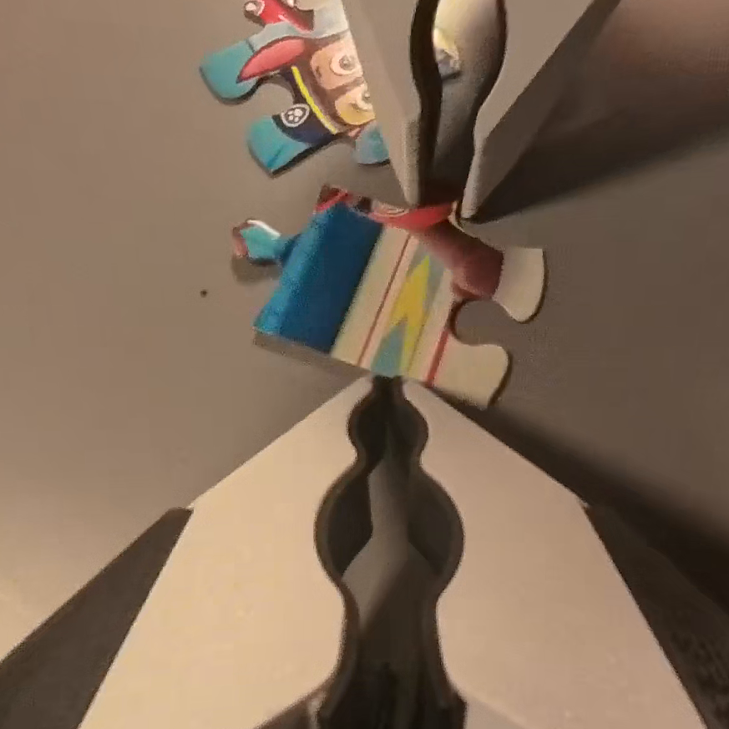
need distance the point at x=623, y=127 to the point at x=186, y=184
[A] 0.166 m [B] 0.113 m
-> B
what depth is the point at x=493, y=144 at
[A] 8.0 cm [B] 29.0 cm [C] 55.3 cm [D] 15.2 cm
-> D
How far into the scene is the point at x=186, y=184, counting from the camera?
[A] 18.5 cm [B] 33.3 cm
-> A
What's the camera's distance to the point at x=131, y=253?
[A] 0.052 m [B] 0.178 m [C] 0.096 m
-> B
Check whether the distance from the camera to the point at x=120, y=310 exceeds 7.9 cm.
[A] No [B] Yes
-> B
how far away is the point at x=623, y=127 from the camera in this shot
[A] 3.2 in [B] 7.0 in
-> B
